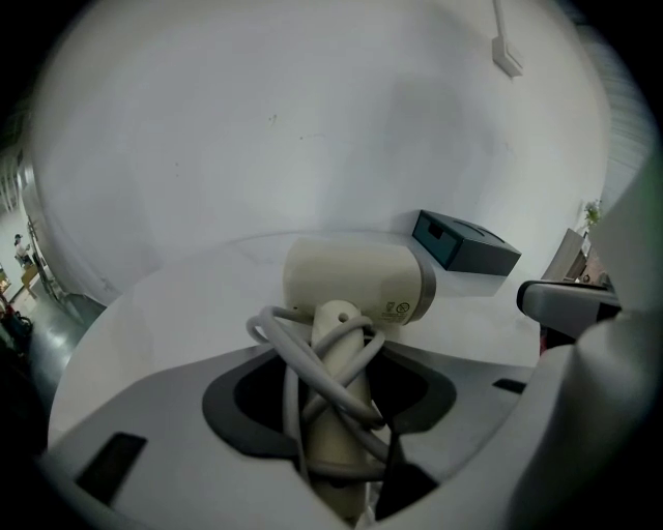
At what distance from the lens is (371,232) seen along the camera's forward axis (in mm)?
353

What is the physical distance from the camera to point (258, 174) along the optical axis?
268 millimetres

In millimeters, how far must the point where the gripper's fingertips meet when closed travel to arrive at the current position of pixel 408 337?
84

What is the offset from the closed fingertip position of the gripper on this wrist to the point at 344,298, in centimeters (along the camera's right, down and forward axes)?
(0.0, -3.2, -1.4)

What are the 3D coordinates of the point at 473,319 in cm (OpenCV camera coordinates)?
(19.7, 7.5, 16.6)

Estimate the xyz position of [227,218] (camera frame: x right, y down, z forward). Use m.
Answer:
(-0.238, -0.106, 0.312)

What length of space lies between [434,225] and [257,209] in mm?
373

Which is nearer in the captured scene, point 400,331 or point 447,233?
point 400,331

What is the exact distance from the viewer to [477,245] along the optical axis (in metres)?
0.22

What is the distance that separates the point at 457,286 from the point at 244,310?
0.32 metres

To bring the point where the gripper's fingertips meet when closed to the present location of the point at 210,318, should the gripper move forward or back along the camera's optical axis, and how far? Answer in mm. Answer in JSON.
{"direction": "forward", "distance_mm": 35}

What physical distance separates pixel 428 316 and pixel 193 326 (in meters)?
0.27

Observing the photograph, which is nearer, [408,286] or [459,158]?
[408,286]

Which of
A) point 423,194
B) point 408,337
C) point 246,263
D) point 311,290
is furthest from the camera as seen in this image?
point 423,194

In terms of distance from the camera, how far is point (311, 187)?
0.29 metres

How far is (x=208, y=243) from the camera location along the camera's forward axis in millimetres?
342

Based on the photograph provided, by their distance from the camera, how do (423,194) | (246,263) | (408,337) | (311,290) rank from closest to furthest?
(311,290) → (408,337) → (246,263) → (423,194)

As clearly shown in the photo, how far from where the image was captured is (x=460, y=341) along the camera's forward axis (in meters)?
0.14

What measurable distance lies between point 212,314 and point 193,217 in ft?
0.99

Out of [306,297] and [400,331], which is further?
[400,331]

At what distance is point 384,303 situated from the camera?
3.92 inches

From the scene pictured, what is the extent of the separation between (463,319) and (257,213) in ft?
1.35

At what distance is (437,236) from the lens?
0.888ft

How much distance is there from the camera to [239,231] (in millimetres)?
332

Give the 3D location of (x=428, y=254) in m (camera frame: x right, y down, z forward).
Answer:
(0.202, -0.023, 0.296)

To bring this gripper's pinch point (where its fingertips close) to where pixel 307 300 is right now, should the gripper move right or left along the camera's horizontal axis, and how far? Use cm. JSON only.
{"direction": "left", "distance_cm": 2.4}

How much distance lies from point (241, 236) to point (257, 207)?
0.277ft
